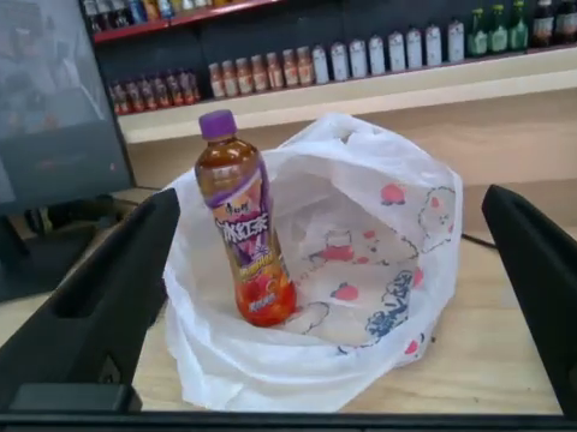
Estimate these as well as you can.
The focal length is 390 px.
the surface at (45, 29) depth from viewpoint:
56 cm.
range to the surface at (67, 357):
7 cm.
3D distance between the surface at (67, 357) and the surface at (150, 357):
41 cm.
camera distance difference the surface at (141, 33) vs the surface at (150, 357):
158 cm.
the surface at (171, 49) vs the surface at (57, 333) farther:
The surface at (171, 49).
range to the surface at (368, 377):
33 cm.
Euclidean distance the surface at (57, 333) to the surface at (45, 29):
64 cm.
